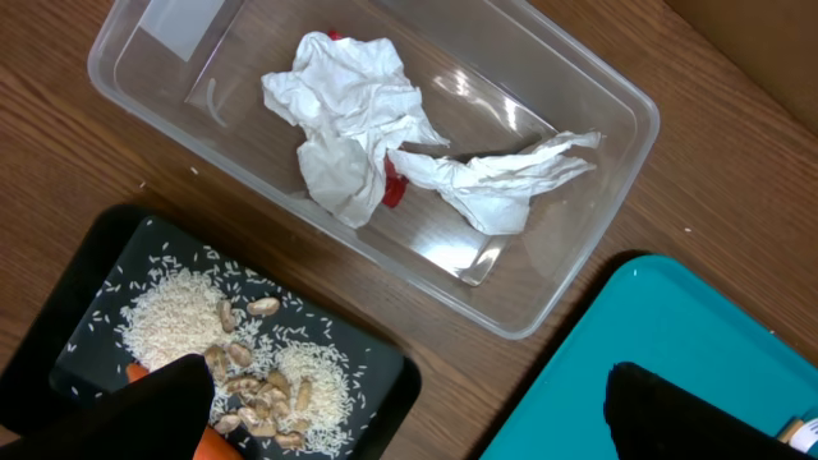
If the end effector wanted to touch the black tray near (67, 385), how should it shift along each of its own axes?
0.277 metres left / 0.184 metres down / 0.170 metres forward
